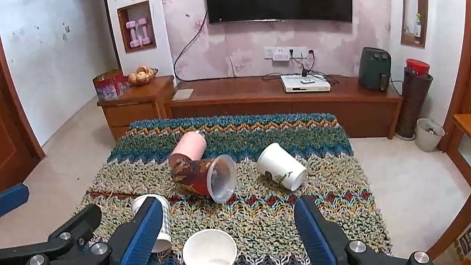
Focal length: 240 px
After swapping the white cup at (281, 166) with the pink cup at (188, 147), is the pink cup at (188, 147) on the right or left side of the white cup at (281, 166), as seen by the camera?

Right.

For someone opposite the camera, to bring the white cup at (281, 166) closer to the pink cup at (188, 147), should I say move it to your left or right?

Right.

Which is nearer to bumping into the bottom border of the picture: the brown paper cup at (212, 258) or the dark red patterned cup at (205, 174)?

The brown paper cup.

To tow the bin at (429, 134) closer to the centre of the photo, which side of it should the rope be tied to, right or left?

Left.

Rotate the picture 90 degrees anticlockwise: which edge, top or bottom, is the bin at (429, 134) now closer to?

Top.

